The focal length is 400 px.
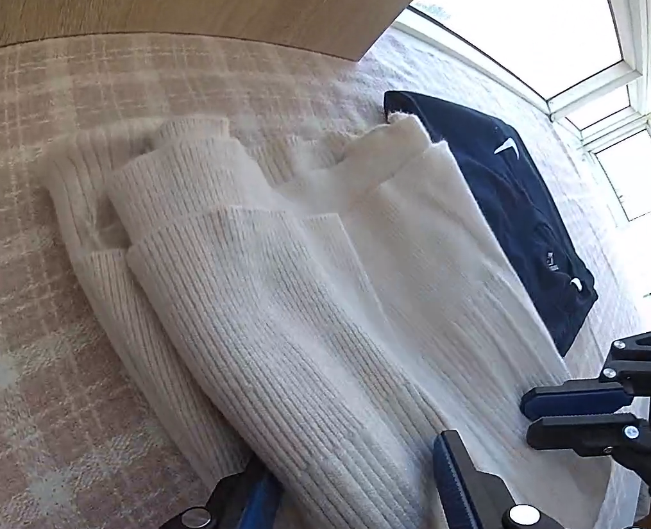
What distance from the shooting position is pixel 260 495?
7.7 cm

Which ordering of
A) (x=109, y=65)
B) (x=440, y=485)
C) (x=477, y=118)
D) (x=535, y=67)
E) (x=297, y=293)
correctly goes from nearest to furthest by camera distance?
(x=440, y=485) → (x=297, y=293) → (x=109, y=65) → (x=477, y=118) → (x=535, y=67)

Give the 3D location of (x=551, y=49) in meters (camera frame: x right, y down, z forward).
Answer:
(0.446, -0.480, 0.638)

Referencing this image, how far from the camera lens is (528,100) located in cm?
76.7

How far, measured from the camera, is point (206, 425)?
0.10 meters

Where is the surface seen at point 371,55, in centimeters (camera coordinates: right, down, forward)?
(3.7, -19.6, 32.8)

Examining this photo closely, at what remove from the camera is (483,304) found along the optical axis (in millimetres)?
176

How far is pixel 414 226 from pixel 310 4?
0.17 metres

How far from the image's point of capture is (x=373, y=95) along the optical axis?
29.1 cm

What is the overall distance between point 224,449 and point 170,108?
6.03 inches

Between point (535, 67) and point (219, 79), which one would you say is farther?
point (535, 67)

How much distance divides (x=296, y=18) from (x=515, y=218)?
242 millimetres

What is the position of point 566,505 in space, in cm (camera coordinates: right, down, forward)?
(12.1, 11.8, 14.3)

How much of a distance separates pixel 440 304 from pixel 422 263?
0.069ft

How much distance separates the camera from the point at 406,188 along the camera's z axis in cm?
19.6

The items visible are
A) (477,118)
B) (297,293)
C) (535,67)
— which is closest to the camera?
(297,293)

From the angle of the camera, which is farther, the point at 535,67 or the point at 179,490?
the point at 535,67

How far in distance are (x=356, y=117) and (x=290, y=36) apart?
0.08 metres

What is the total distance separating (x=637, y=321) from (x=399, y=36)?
783 mm

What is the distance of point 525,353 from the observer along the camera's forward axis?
0.17m

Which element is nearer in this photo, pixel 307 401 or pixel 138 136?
pixel 307 401

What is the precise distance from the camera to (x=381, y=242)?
18.2 cm

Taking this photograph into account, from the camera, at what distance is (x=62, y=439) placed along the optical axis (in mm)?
92
